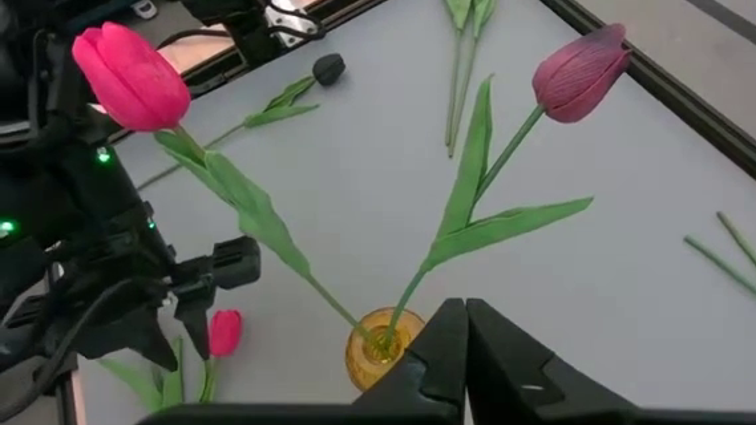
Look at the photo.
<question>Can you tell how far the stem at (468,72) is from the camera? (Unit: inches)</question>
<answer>Close to 21.7 inches.</answer>
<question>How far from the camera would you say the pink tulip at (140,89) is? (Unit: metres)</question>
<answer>I'd say 0.191 metres.</answer>
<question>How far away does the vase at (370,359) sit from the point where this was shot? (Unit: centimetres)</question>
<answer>It's roughly 31.9 centimetres from the lens.</answer>
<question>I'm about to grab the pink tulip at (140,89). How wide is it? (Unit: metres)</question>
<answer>Probably around 0.034 metres.</answer>
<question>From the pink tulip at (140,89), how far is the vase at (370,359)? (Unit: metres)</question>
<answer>Roughly 0.220 metres.</answer>
